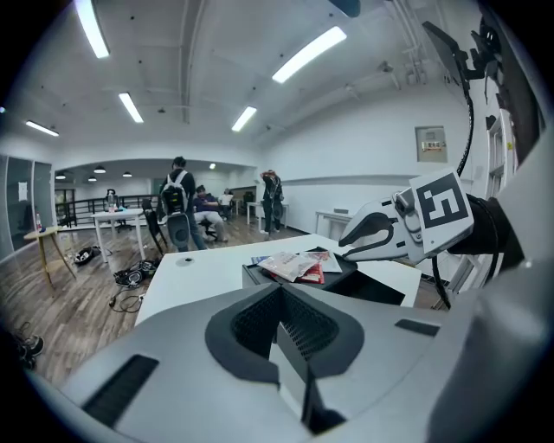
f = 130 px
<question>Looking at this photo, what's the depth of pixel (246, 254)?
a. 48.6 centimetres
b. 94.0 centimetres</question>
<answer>a</answer>
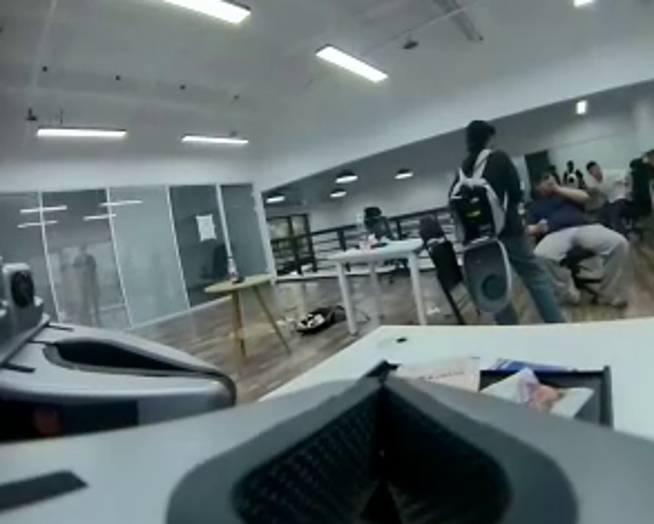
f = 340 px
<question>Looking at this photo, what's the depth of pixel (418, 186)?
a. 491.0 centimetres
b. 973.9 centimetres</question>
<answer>a</answer>
